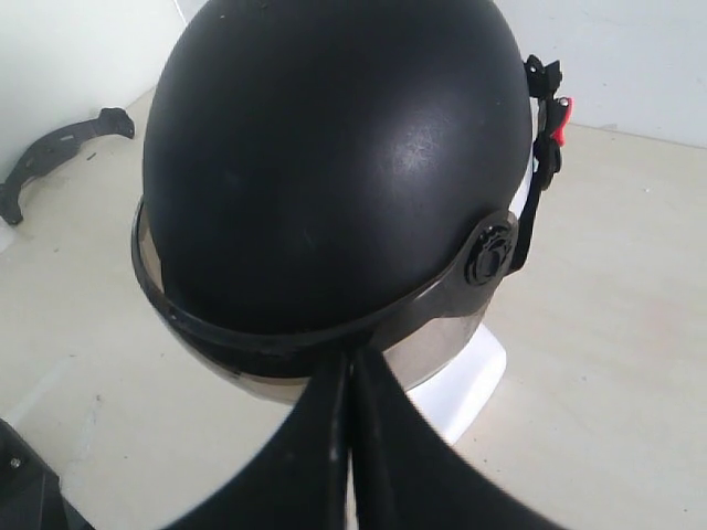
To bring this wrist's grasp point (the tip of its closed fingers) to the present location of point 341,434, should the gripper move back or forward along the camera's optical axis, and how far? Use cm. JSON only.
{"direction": "back", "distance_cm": 3.3}

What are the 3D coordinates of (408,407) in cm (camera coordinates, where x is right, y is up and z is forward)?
(0.9, -2.7, 8.9)

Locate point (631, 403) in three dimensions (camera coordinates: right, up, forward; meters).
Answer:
(0.245, -0.141, 0.483)

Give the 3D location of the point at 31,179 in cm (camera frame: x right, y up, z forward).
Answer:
(-59.4, 11.8, 102.0)

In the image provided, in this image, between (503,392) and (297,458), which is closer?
(297,458)

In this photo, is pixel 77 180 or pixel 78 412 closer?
pixel 78 412

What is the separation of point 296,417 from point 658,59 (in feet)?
2.26

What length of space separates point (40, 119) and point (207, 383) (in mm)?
700

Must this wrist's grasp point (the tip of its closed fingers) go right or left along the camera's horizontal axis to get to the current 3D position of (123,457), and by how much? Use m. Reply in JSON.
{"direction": "left", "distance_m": 0.233}

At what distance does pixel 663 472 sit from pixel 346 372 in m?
0.45

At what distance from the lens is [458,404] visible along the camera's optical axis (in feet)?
1.53

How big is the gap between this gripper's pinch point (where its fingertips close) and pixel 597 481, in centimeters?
41.5

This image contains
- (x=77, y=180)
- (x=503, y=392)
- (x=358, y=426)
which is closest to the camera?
(x=358, y=426)

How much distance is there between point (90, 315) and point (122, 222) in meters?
0.18

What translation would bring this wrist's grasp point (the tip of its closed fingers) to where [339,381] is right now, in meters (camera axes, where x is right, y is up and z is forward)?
(-0.002, 0.007, -0.021)

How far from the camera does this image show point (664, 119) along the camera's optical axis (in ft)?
2.22

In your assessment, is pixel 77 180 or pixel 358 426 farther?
pixel 77 180

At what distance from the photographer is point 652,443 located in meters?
0.46

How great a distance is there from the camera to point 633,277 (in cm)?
57.0

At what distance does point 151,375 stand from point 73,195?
1.520 feet

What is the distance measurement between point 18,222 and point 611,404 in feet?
3.03

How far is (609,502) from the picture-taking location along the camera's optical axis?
43.3cm

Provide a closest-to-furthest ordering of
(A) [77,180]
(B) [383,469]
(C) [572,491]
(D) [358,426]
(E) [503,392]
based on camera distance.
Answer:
(B) [383,469] → (D) [358,426] → (C) [572,491] → (E) [503,392] → (A) [77,180]

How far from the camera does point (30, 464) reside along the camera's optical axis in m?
0.57

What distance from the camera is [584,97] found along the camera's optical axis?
715 mm

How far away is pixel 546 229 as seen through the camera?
642 mm

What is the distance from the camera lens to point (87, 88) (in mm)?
1077
